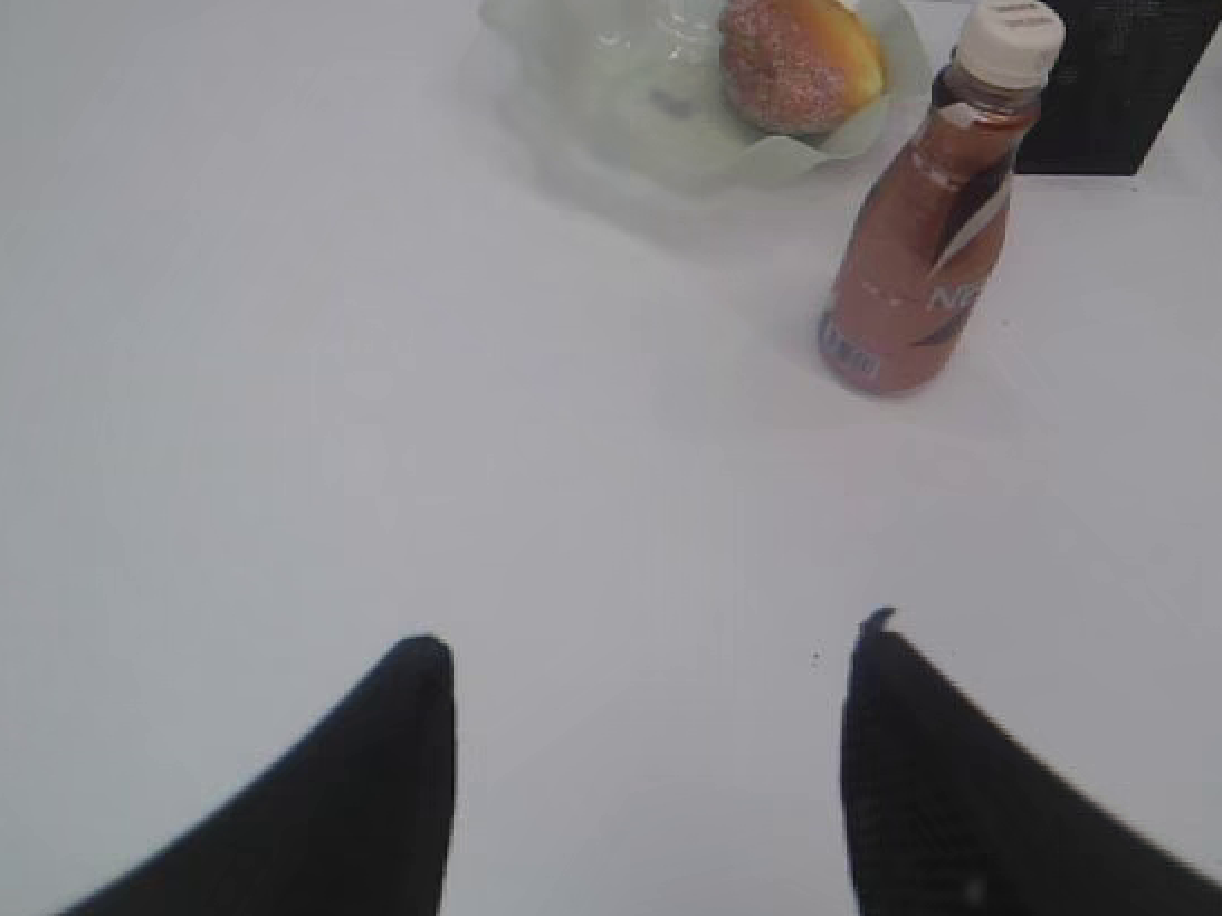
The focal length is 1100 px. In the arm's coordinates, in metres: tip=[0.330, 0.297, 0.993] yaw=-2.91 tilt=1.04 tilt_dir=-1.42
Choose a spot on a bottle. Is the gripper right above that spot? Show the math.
Bottle: at (930, 226)
Going straight down, the gripper lands: below the picture
Offset right in the picture ≈ 0.126 m
Offset up in the picture ≈ 0.259 m
Picture right, in the arm's axes = (cos(yaw), sin(yaw)) = (cos(-2.91), sin(-2.91)) = (-0.973, -0.230)
Picture up, in the arm's axes = (-sin(yaw), cos(yaw)) = (0.230, -0.973)
Move = offset right * picture right + offset up * picture up = 0.126 * (-0.973, -0.230) + 0.259 * (0.230, -0.973) = (-0.063, -0.281) m
New position = tip + move = (0.330, 0.297) + (-0.063, -0.281) = (0.267, 0.016) m
Length of the move = sqrt((-0.063)^2 + (-0.281)^2) = 0.288 m
Lined up (within 0.02 m)? 0.288 >= 0.02, so no
